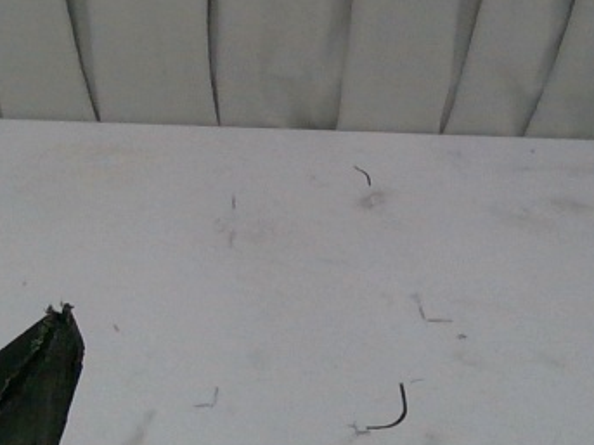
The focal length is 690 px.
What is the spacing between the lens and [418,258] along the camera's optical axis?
0.533 meters

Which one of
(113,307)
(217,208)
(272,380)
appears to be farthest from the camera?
(217,208)

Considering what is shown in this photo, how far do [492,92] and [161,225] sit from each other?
1.114 ft

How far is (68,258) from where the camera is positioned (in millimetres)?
512

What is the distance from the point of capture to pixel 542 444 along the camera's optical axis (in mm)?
398

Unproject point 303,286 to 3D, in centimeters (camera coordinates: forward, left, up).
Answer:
(50.0, -0.5, -4.5)

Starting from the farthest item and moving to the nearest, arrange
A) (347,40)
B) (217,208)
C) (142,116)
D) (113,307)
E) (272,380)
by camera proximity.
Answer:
(142,116), (347,40), (217,208), (113,307), (272,380)

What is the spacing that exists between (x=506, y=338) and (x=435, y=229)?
125mm

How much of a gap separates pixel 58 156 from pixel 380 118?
30.9 cm

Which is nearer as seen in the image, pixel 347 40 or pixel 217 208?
pixel 217 208

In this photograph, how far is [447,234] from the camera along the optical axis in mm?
560

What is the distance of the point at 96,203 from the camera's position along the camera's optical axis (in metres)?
0.571

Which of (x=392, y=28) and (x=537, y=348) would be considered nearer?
(x=537, y=348)

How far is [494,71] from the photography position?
2.103ft

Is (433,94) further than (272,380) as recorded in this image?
Yes

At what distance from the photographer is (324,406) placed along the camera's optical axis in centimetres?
41.3

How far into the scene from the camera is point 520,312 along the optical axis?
1.597ft

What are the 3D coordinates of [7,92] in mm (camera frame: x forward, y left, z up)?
(660, 282, 127)

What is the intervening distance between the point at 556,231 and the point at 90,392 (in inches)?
15.01

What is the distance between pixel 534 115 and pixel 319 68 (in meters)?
0.220

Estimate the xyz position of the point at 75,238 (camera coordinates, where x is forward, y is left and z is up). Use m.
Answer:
(0.534, 0.172, -0.012)

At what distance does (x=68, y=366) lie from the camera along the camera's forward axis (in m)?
0.098

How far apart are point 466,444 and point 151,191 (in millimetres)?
329
